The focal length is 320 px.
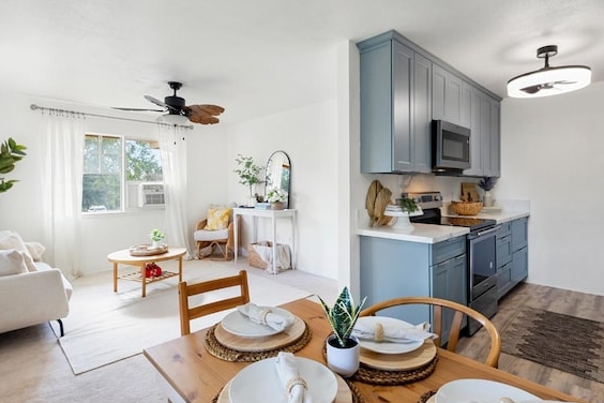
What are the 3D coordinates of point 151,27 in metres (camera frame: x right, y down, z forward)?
(-1.13, -1.31, 2.44)

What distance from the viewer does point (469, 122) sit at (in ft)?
11.8

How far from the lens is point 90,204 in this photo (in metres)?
5.02

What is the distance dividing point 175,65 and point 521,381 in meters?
3.50

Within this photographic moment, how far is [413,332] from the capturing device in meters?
1.07

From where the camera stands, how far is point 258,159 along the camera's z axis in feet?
18.8

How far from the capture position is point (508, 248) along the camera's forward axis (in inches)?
139

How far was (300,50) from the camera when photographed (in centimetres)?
284

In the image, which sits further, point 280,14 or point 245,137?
point 245,137

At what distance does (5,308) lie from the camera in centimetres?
259

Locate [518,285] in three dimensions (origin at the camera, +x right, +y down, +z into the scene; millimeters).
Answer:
(2809, 1084, 4067)

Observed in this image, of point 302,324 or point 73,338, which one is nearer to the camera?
point 302,324

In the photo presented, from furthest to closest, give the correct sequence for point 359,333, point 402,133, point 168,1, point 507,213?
1. point 507,213
2. point 402,133
3. point 168,1
4. point 359,333

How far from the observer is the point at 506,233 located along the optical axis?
11.4ft

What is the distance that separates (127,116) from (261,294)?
3597mm

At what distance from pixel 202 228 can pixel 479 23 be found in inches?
201

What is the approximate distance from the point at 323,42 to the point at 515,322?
3104mm

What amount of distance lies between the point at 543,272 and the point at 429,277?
2832 millimetres

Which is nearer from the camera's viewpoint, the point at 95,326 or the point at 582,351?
the point at 582,351

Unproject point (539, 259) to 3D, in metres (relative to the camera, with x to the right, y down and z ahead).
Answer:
(3.08, 0.75, 4.07)

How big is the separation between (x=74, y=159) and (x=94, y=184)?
51cm

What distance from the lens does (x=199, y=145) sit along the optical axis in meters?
6.04

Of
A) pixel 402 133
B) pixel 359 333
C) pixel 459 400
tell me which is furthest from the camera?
pixel 402 133
